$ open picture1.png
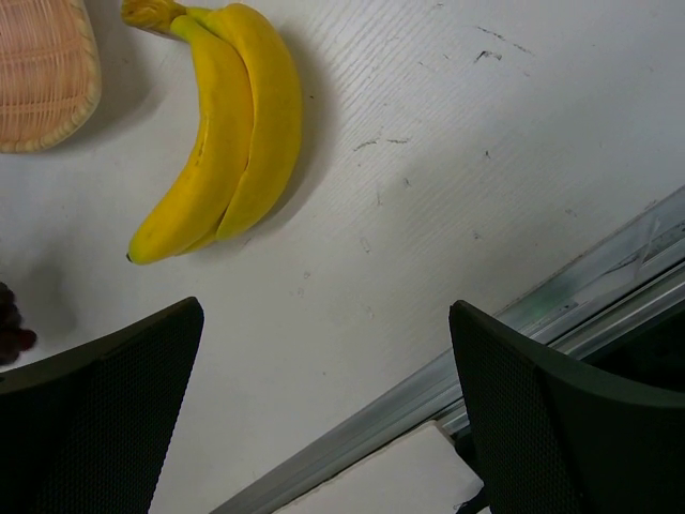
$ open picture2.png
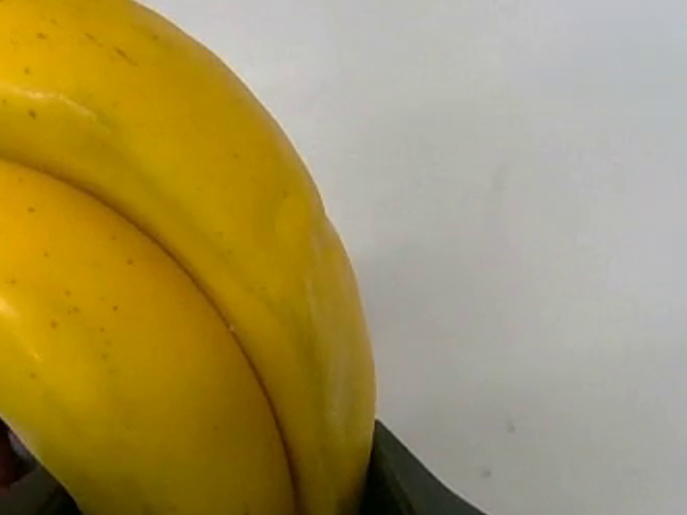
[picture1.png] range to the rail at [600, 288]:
259mm
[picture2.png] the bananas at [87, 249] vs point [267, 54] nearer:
the bananas at [87, 249]
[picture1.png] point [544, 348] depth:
100mm
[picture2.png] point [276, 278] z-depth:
107mm
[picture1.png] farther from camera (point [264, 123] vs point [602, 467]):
point [264, 123]
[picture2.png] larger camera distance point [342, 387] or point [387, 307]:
point [387, 307]
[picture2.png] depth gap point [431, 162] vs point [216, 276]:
245mm
